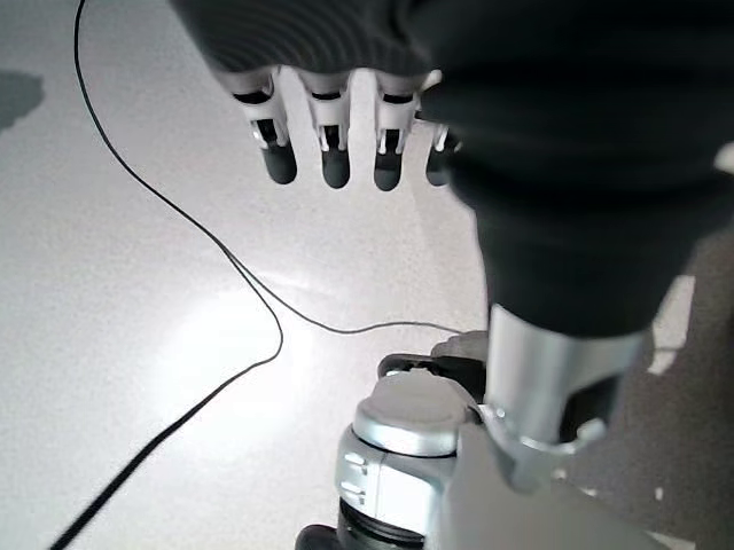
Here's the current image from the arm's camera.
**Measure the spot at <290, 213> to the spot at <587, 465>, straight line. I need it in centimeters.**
62.3

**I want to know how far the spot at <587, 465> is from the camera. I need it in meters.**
0.524

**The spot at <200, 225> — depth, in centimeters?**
66.9

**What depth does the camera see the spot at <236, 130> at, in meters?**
0.698

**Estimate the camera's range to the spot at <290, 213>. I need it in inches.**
25.5

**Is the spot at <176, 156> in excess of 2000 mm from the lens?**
nope

